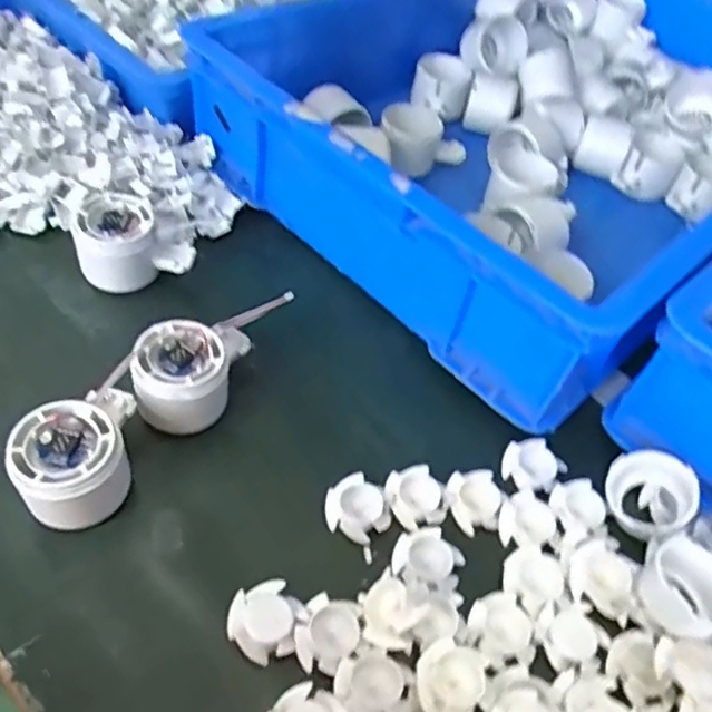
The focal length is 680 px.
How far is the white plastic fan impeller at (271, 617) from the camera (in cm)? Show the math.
Endpoints: (266, 581), (266, 666)
Actual size ≈ 4.6 cm
Size in the image = 666 − 581 = 85 px
Distance = focal length × actual size / size in the image = 680 × 4.6 / 85 = 36.8 cm
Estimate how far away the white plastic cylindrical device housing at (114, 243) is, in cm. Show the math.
Endpoints: (112, 192), (112, 294)
Actual size ≈ 7.7 cm
Size in the image = 294 − 192 = 102 px
Distance = focal length × actual size / size in the image = 680 × 7.7 / 102 = 51.3 cm
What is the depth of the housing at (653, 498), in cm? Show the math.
Endpoints: (605, 495), (700, 495)
Actual size ≈ 6.3 cm
Size in the image = 700 − 605 = 95 px
Distance = focal length × actual size / size in the image = 680 × 6.3 / 95 = 45.1 cm
